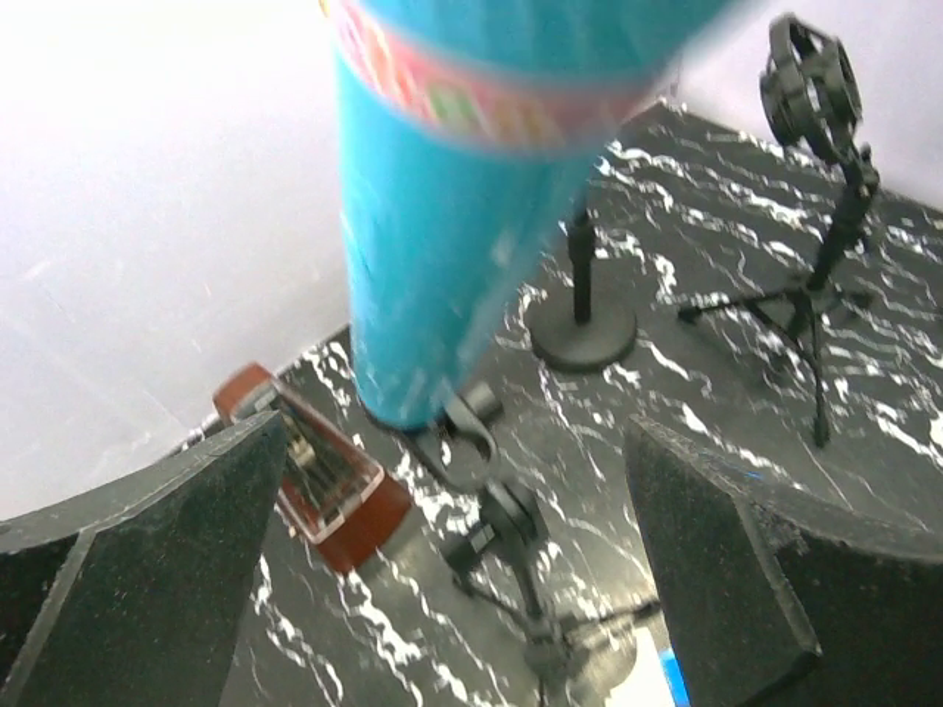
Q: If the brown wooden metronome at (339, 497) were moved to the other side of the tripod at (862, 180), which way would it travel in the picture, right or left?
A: right
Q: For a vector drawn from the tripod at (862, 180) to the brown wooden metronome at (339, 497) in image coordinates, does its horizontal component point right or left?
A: left
